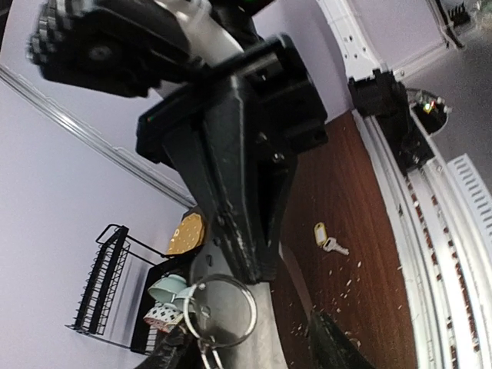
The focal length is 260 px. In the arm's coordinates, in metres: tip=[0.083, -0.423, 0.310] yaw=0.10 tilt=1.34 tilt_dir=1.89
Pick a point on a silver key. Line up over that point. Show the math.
Silver key: at (332, 245)
Going straight down, the gripper lands at: (413, 358)
Error right in the picture ~ -0.081 m
Error up in the picture ~ 0.222 m
Picture right, in the arm's axes = (cos(yaw), sin(yaw)) = (cos(0.10), sin(0.10)) = (0.995, 0.100)
Picture up, in the arm's axes = (-sin(yaw), cos(yaw)) = (-0.100, 0.995)
Move = error right * picture right + error up * picture up = -0.081 * (0.995, 0.100) + 0.222 * (-0.100, 0.995) = (-0.103, 0.213) m
Goal = tip + move = (0.083, -0.423) + (-0.103, 0.213) = (-0.020, -0.210) m
Distance to move = sqrt((-0.103)**2 + 0.213**2) = 0.237 m
Lined up already (within 0.02 m)? 0.237 >= 0.02, so no
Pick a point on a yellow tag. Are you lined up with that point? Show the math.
Yellow tag: at (320, 230)
Going straight down, the gripper lands at: (413, 358)
Error right in the picture ~ -0.098 m
Error up in the picture ~ 0.265 m
Picture right, in the arm's axes = (cos(yaw), sin(yaw)) = (cos(0.10), sin(0.10)) = (0.995, 0.100)
Picture up, in the arm's axes = (-sin(yaw), cos(yaw)) = (-0.100, 0.995)
Move = error right * picture right + error up * picture up = -0.098 * (0.995, 0.100) + 0.265 * (-0.100, 0.995) = (-0.124, 0.254) m
Goal = tip + move = (0.083, -0.423) + (-0.124, 0.254) = (-0.041, -0.169) m
Distance to move = sqrt((-0.124)**2 + 0.254**2) = 0.283 m
Lined up (within 0.02 m)? 0.283 >= 0.02, so no
